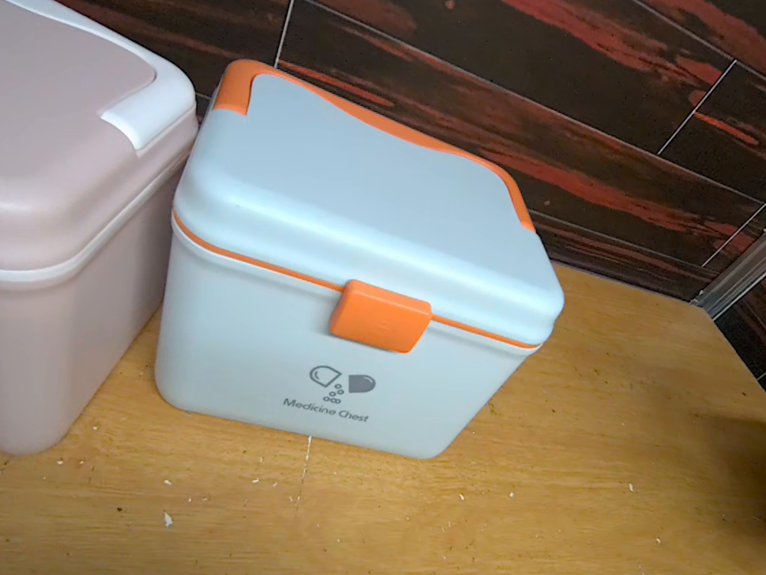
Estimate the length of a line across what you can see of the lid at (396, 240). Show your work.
True size ≈ 20.2 cm
Edges: (191, 152), (559, 311)
Size in pixels = √((559 − 191)² + (311 − 152)²) = 401 px
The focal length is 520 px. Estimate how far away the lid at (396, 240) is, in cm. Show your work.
Distance from the camera = focal length × true size ÷ size in pixels = 520 × 20.2 ÷ 401 = 26.2 cm
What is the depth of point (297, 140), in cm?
27.4
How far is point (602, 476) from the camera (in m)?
0.45
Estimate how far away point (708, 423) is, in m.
0.58
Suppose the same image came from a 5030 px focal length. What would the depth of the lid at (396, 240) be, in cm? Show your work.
Distance from the camera = focal length × true size ÷ size in pixels = 5030 × 20.2 ÷ 401 = 253.4 cm
